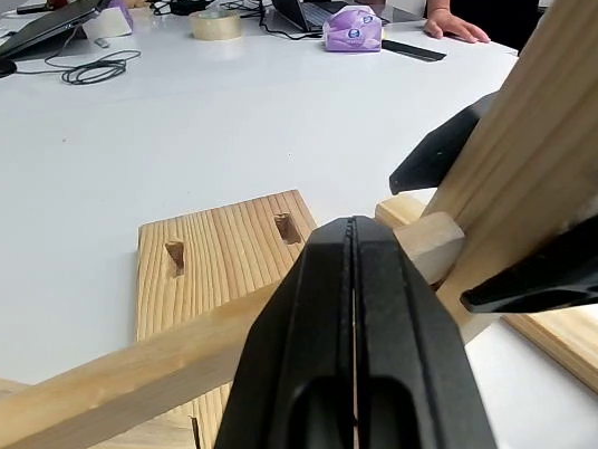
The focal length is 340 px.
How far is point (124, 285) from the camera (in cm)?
25.8
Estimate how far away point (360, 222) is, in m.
0.094
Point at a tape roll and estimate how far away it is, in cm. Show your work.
Pixel: (212, 25)
Edges: (192, 26), (240, 23)
Size in the image = √((240 - 192)² + (26 - 23)²) = 48 px
Actual size ≈ 10.7 cm
Depth = focal length × actual size / size in the image = 340 × 10.7 / 48 = 75.8 cm
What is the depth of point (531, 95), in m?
0.095
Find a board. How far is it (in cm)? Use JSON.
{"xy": [202, 259], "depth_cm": 25.0}
